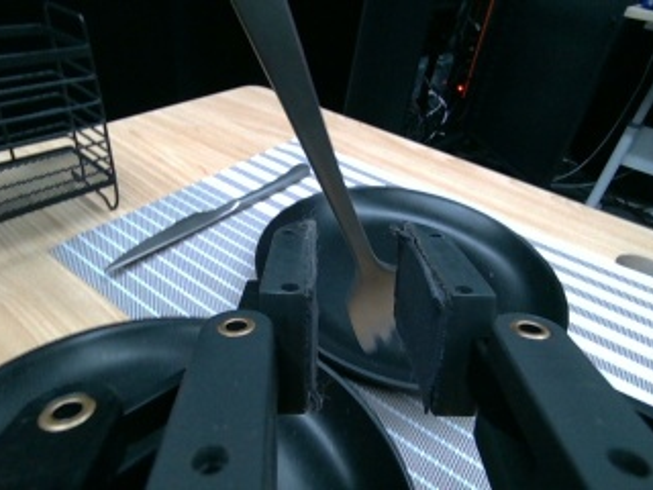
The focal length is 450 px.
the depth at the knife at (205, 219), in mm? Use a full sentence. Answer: In camera coordinates, the knife at (205, 219) has a depth of 368 mm.
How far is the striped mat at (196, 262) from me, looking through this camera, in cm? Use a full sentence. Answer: In camera coordinates, the striped mat at (196, 262) has a depth of 32.9 cm.
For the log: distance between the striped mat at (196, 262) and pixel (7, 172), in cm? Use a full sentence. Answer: Between the striped mat at (196, 262) and pixel (7, 172), the distance is 22.1 cm.
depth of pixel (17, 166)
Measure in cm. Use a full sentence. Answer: In camera coordinates, pixel (17, 166) has a depth of 38.2 cm.
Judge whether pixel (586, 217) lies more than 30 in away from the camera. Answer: no
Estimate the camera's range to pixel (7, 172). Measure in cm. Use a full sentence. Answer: The z-distance from the camera to pixel (7, 172) is 39.7 cm.
